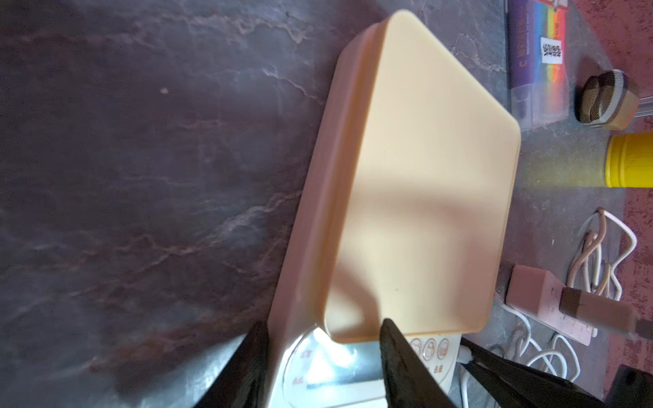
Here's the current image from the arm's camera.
How far away is the power strip seen at (x=536, y=300) from the hand's fingertips?
1) 16 centimeters
2) 24 centimeters
Answer: 2
